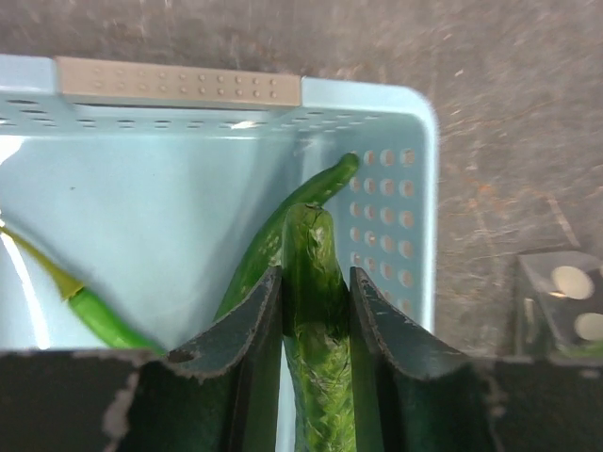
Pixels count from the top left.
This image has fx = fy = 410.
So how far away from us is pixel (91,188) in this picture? roughly 20.6cm
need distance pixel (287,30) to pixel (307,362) roughly 18.8cm
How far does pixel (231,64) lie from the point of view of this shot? roughly 22.6cm
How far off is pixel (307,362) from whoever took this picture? roughly 13.2cm
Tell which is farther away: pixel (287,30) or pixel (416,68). pixel (416,68)
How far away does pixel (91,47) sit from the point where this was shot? roughly 20.0cm
